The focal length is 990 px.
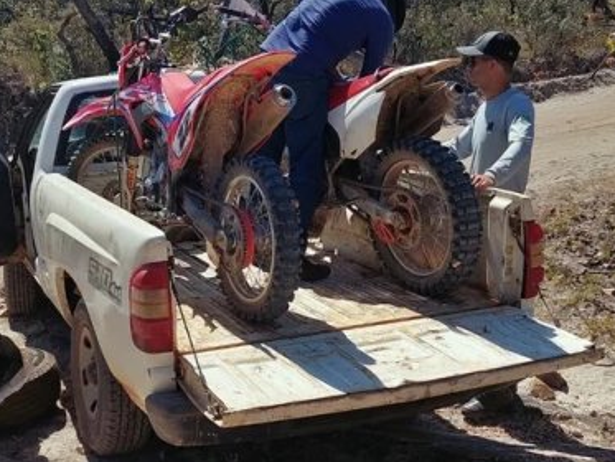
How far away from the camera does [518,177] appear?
17.8ft

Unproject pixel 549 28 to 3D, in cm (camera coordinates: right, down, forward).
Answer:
(440, -369, 1849)

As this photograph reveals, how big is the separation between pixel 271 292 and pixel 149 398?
2.50 feet

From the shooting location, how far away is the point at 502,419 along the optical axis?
5.43m

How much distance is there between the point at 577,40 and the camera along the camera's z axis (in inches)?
735

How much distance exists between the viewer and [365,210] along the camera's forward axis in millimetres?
5068

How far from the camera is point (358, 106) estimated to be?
4802mm

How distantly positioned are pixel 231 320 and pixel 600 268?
414 centimetres

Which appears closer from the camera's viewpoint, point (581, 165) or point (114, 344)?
point (114, 344)

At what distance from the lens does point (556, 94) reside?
17.1 metres

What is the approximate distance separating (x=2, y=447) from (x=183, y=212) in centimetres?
154

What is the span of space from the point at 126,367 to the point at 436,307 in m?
1.53

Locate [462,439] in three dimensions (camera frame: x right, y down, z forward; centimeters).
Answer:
(73, 99, 487)

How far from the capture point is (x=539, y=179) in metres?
11.1

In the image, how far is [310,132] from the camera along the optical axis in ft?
16.5

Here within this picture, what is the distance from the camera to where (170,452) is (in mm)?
4818

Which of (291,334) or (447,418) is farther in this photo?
(447,418)

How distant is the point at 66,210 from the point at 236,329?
1129 millimetres

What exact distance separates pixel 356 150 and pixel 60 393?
7.00 feet

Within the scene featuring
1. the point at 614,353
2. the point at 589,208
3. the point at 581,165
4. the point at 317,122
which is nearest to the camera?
the point at 317,122

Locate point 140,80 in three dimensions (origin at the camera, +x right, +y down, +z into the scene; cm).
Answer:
(-99, -90, 583)

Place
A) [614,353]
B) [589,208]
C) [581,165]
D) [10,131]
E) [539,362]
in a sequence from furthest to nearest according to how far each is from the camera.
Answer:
[10,131] → [581,165] → [589,208] → [614,353] → [539,362]

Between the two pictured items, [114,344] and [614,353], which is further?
[614,353]
